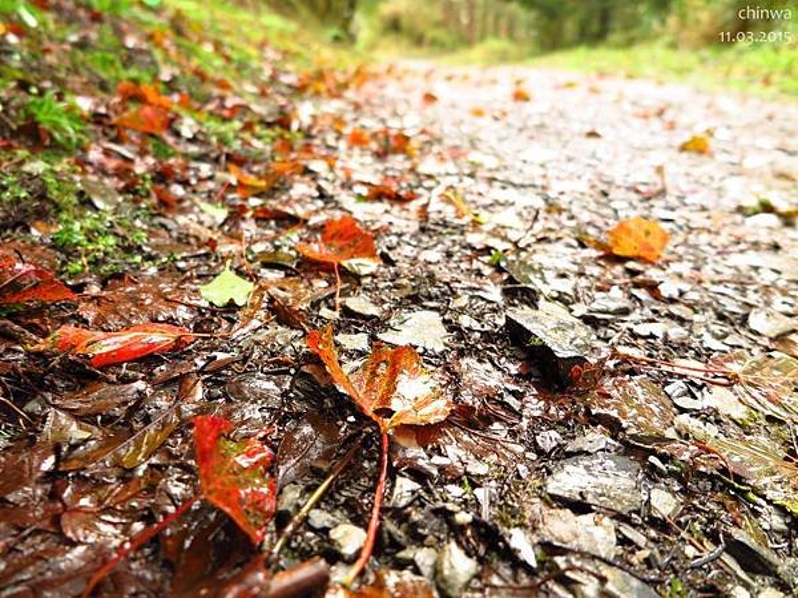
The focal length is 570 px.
<question>Could you check which is nearer to the camera, the yellow leaf @ (637, 239) or the flat rock @ (597, 481)?</question>
<answer>The flat rock sits closer.</answer>
<question>Say whether the decaying leaf @ (119, 342) is located less than 0.5 m from the camera that shot this. Answer yes or no.</question>
<answer>Yes</answer>
<question>delta depth the spot at pixel (366, 263) vs the spot at pixel (0, 338), in metres?</question>
<answer>Roughly 0.108 m.</answer>
